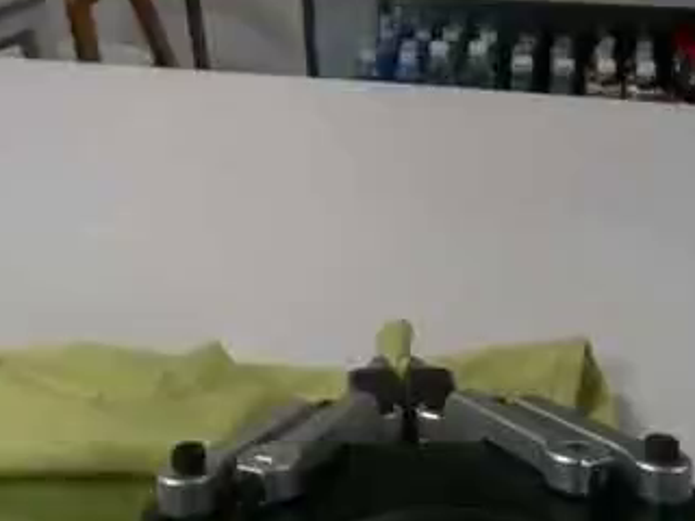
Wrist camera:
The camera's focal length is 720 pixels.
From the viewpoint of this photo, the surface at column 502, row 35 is 138.9 cm away.
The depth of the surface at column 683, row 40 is 120.6 cm.
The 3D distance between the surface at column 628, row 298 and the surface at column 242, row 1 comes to 187.6 cm.
